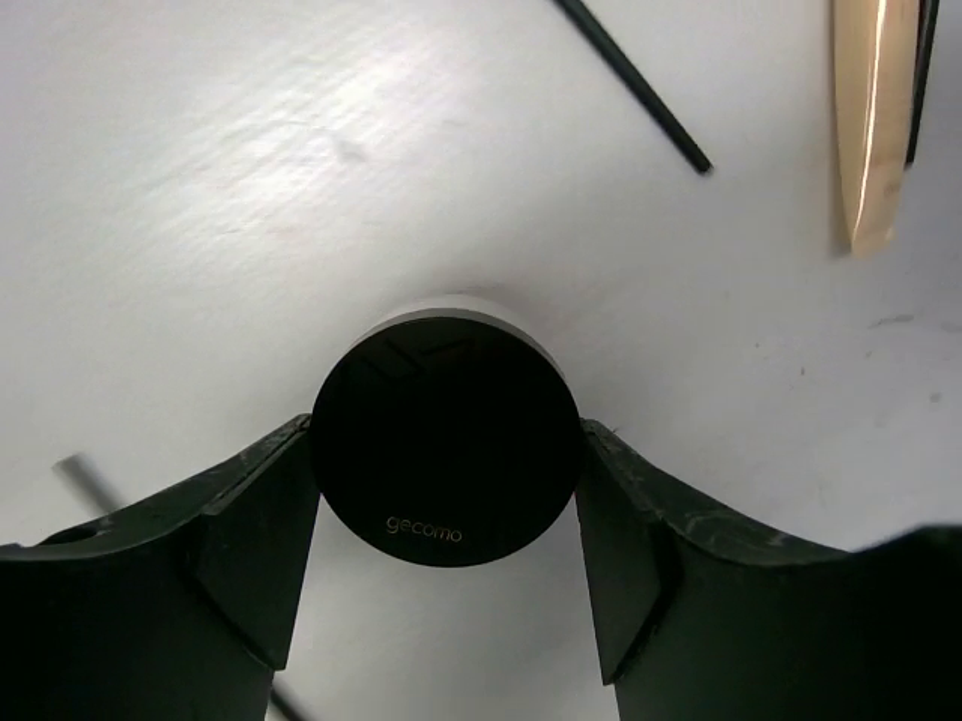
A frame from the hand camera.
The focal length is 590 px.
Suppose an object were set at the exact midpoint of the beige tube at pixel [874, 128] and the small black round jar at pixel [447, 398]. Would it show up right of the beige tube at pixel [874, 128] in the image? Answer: no
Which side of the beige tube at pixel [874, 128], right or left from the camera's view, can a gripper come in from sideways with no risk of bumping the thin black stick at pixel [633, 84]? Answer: right
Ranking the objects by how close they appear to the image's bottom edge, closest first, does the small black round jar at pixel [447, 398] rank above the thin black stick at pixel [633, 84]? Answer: yes
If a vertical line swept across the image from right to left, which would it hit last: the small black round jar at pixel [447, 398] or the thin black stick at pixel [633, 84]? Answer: the small black round jar
